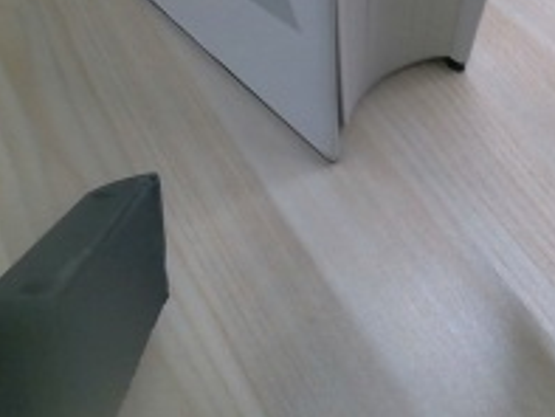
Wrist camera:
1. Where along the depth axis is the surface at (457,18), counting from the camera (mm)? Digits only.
140
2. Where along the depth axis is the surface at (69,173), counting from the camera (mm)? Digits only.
146
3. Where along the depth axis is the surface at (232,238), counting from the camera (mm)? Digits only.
135
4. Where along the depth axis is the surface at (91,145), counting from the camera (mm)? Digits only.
149
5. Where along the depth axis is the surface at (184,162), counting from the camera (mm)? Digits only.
145
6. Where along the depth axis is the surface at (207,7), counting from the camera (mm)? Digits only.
142
